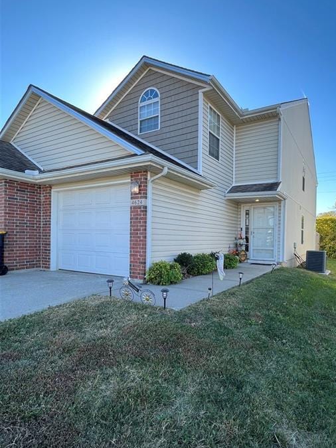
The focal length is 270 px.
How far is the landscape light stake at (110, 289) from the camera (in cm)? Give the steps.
Opposite edges: (112, 279), (109, 297)
Real size ~ 31.9 cm
Apparent size = sqrt((112 - 109)**2 + (297 - 279)**2) = 18 px
Distance = focal length * real size / apparent size = 270 * 31.9 / 18 = 478.5 cm
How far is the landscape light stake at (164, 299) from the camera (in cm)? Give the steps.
Opposite edges: (167, 288), (163, 309)
Real size ~ 33.0 cm
Apparent size = sqrt((167 - 163)**2 + (309 - 288)**2) = 21 px
Distance = focal length * real size / apparent size = 270 * 33.0 / 21 = 424.3 cm
